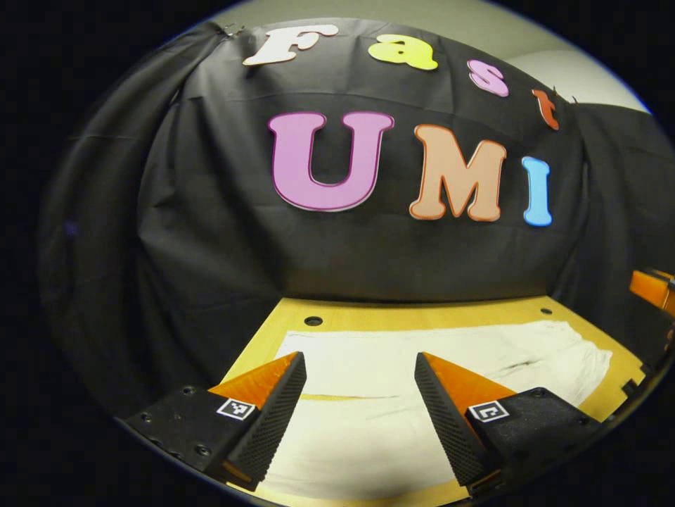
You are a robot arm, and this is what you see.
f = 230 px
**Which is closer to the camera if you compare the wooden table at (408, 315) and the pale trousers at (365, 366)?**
pale trousers

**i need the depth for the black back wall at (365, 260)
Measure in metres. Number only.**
0.629

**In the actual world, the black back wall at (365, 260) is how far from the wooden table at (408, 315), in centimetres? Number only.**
23.3

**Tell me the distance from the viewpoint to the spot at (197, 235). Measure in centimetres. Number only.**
61.7

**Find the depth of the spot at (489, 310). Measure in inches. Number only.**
24.3

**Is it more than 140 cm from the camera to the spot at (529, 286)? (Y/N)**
N

